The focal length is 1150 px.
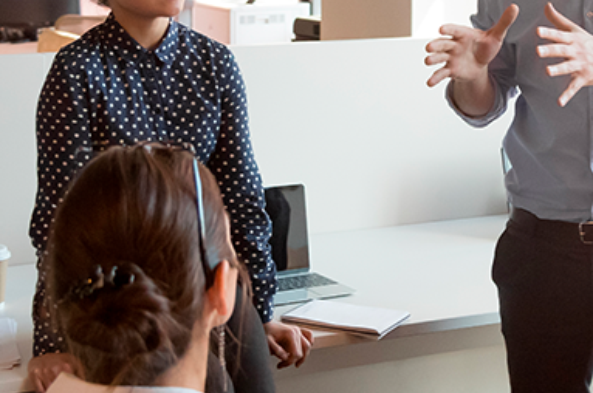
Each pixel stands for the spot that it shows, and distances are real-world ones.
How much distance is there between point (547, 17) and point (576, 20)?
0.05 metres

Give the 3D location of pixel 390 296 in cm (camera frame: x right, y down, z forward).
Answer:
(19, 20, 232)

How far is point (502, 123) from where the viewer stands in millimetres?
2987

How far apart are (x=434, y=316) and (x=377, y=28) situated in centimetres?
193

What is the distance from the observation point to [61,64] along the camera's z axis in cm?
183

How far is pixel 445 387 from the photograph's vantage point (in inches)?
109

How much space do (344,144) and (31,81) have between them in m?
0.80

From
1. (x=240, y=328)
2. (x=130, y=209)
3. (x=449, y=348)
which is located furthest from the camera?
(x=449, y=348)

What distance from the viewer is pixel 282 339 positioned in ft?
6.62

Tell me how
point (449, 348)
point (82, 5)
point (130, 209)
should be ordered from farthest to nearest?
point (82, 5) > point (449, 348) > point (130, 209)

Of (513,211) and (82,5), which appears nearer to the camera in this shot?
(513,211)

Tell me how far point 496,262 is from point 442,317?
0.21 metres

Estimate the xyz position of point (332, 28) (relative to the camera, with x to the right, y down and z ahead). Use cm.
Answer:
(13, -62, 420)

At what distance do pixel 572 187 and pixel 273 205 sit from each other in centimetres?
71

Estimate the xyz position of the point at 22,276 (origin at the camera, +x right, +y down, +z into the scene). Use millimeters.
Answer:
(-587, 172, 2427)

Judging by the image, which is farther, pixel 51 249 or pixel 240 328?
pixel 240 328

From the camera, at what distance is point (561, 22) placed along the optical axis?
1713 mm

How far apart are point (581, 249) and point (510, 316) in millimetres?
183

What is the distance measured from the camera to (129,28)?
1.87 meters

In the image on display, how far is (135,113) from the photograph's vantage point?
6.05ft

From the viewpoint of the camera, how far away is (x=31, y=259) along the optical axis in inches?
99.4

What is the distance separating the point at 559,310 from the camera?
6.23ft
